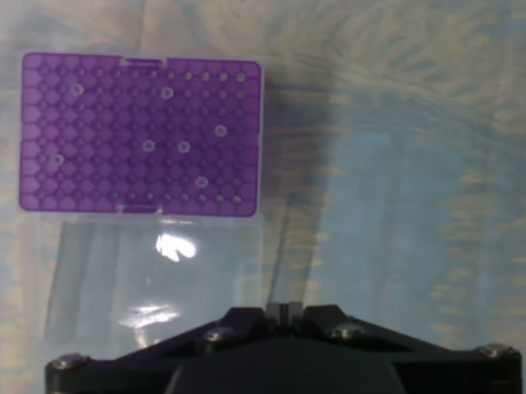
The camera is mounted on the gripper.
Measured across, the purple holder at [140, 136] comes to 8 centimetres.
The true length of the purple holder at [140, 136], not its pixel size, is 12 centimetres.
From the lens, the purple holder at [140, 136] is about 34 centimetres away.
